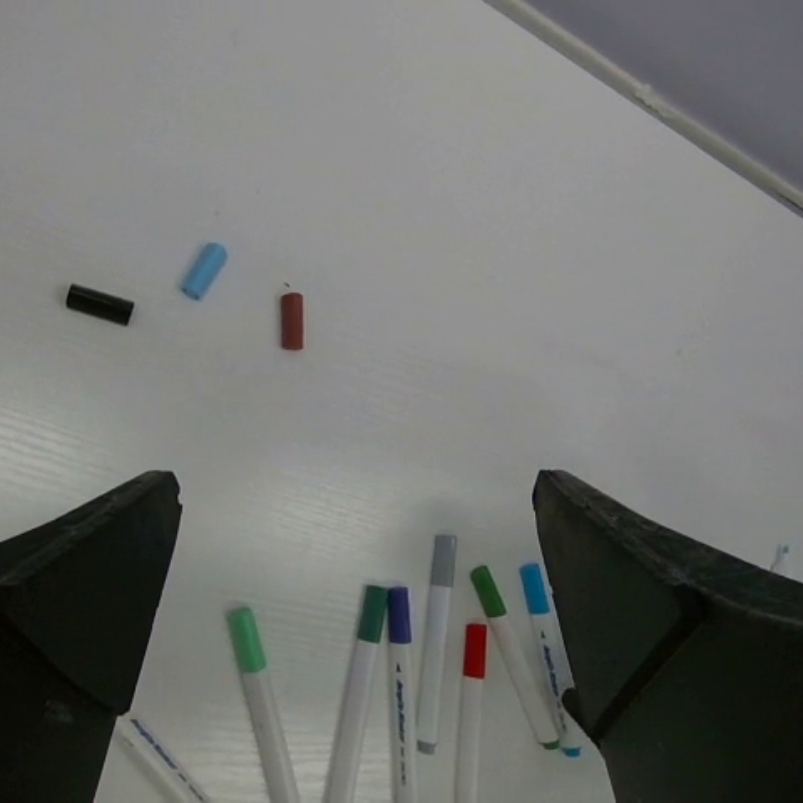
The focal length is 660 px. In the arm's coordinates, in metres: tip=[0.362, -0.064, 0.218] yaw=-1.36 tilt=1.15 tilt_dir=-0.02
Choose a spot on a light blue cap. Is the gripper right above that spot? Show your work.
Light blue cap: at (537, 603)
Spot straight below the gripper: (188, 519)
Gap right in the image ≈ 0.219 m
Gap up in the image ≈ -0.050 m
Image right, in the arm's axes = (cos(yaw), sin(yaw)) = (cos(-1.36), sin(-1.36)) = (0.209, -0.978)
Image up, in the arm's axes = (-sin(yaw), cos(yaw)) = (0.978, 0.209)
Move = gap right · image right + gap up · image up = 0.219 · (0.209, -0.978) + (-0.050) · (0.978, 0.209) = (-0.003, -0.225) m
Goal = tip + move = (0.362, -0.064) + (-0.003, -0.225) = (0.359, -0.289) m
Distance to move = √((-0.003)² + (-0.225)²) = 0.225 m
Lined up (within 0.02 m)? 0.225 ≥ 0.02, so no
